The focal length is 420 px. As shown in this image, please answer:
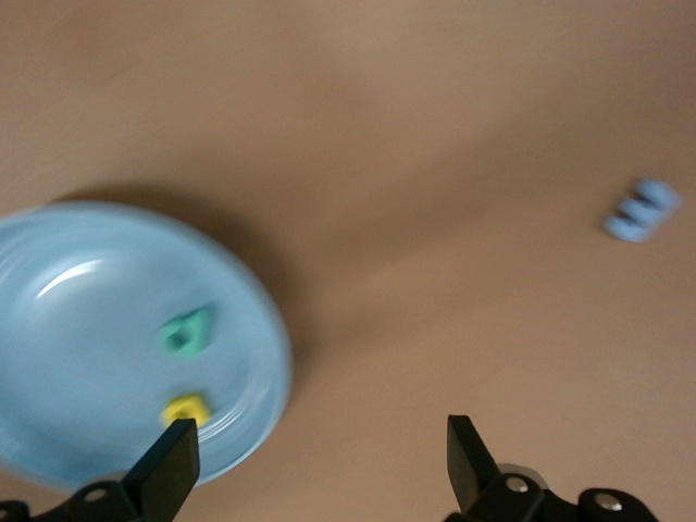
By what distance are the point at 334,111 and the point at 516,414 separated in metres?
0.254

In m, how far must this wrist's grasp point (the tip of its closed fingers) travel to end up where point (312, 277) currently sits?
0.108

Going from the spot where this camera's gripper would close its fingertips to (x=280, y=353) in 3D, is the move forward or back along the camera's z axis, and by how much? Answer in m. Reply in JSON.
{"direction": "forward", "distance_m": 0.086}

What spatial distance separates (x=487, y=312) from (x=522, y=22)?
168 mm

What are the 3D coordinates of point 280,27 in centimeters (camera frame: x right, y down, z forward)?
(-3.5, -11.5, 20.3)

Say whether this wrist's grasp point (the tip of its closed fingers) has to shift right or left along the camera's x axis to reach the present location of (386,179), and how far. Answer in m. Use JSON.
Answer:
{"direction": "right", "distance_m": 0.030}

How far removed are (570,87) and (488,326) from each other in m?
0.151

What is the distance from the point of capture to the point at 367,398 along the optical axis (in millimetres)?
297

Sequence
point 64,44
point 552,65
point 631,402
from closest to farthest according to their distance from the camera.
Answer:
point 64,44 → point 552,65 → point 631,402

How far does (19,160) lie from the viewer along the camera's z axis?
21.4 cm

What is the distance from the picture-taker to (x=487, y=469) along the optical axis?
11.5 centimetres

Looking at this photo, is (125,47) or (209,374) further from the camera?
(209,374)

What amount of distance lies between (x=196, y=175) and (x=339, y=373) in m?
0.155

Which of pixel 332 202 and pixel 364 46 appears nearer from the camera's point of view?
pixel 364 46

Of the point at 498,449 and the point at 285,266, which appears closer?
the point at 285,266

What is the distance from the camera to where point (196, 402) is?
275mm

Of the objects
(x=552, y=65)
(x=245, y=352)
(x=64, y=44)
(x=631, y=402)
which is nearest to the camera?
(x=64, y=44)

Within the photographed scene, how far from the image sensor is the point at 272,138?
0.223m

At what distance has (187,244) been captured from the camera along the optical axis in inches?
8.80

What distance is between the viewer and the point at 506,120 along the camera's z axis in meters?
0.230

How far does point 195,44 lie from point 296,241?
11.2 centimetres

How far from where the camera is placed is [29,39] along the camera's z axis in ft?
0.639

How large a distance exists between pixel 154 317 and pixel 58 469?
0.124 m

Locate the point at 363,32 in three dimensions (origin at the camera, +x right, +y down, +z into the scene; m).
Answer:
(0.006, -0.115, 0.207)

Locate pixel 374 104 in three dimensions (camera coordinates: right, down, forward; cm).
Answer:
(1.2, -8.4, 22.1)

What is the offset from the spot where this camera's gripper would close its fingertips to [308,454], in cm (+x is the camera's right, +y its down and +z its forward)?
(-2.2, 7.8, 14.8)

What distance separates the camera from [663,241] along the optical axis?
0.887 feet
